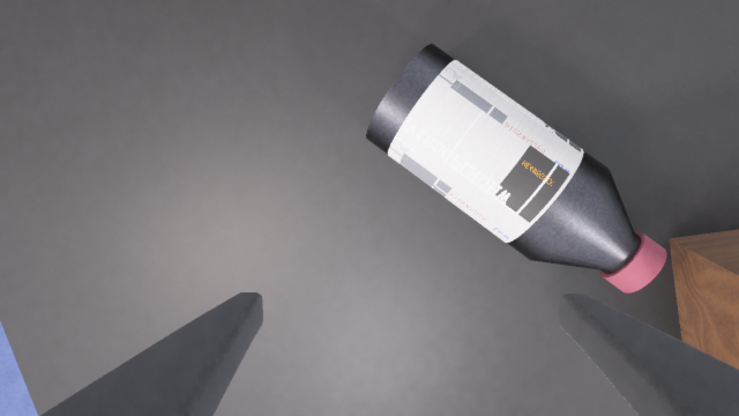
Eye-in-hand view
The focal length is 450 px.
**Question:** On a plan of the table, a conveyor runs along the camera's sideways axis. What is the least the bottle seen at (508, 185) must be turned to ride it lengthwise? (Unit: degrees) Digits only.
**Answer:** 36

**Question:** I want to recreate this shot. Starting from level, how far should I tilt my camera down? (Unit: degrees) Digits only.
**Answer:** 74

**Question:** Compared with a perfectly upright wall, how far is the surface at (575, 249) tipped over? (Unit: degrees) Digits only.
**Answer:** 53

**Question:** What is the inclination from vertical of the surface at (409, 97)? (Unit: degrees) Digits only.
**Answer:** 87

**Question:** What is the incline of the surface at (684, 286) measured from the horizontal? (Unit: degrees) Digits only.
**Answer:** 90

